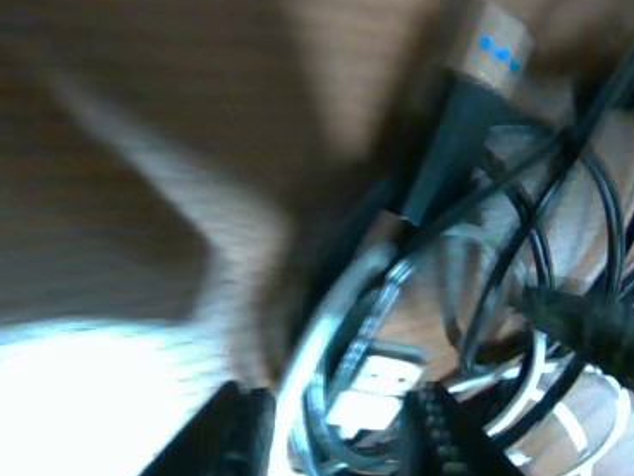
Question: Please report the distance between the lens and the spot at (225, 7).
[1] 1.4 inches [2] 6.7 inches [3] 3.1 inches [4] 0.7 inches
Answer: 3

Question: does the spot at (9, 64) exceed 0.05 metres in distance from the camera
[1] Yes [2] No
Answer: 1

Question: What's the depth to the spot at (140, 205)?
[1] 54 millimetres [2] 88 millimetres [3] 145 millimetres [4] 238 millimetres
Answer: 2

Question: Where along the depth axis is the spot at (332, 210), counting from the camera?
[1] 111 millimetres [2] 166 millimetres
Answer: 1

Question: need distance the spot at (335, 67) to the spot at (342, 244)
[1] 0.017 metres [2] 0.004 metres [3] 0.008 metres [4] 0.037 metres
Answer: 4

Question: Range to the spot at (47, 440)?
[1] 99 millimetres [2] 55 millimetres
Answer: 1

